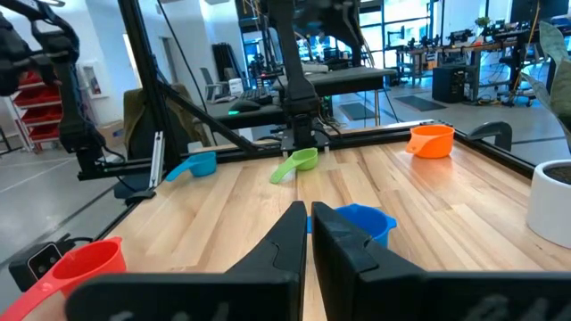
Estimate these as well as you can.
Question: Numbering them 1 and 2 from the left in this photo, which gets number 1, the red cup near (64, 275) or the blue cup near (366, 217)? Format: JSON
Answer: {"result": "the red cup"}

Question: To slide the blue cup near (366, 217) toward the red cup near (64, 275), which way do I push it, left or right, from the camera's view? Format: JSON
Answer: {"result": "left"}

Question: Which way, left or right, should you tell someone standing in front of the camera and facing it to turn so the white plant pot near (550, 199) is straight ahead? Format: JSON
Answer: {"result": "left"}

